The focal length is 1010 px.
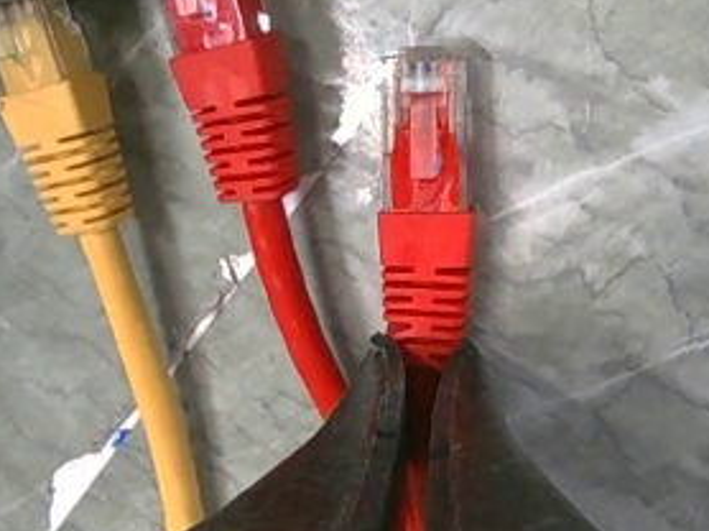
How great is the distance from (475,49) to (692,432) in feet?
0.21

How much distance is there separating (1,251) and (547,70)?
9.8cm

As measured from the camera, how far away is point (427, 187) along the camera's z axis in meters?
0.13

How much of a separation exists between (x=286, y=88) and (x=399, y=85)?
0.67 inches

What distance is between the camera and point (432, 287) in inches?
5.36

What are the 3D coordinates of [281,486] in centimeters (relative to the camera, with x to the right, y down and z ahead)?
(-0.6, 2.0, 9.3)

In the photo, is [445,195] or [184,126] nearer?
[445,195]

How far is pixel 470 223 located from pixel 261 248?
3.1 centimetres

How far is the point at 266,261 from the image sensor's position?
0.479 ft

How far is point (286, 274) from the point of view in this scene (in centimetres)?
14.7

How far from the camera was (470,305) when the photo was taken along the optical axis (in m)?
0.15

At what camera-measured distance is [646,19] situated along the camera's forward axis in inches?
5.10

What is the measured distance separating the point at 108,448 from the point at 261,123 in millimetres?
72

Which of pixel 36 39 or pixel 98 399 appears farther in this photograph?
pixel 98 399

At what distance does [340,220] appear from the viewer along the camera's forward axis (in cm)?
15.3

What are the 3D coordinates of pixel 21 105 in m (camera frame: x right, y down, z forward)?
(-0.047, -0.023, 0.147)

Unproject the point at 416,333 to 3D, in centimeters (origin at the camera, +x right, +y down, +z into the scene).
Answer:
(0.9, 0.9, 13.9)

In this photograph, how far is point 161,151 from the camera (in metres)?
0.16

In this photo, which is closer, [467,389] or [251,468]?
[467,389]

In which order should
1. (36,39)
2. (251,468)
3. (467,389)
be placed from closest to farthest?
(467,389) → (36,39) → (251,468)

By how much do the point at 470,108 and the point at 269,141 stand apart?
0.03 m

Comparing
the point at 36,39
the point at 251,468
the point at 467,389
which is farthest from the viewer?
the point at 251,468

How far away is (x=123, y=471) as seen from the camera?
17.9cm
